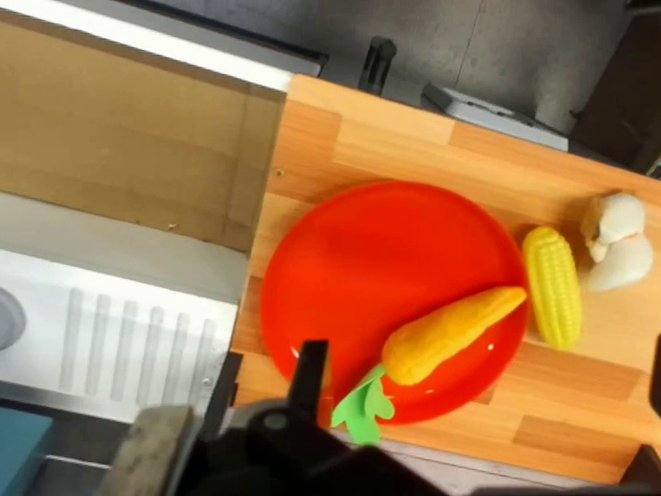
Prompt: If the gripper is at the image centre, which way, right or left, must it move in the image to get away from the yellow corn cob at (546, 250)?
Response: left

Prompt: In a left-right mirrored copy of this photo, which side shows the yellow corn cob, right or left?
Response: left

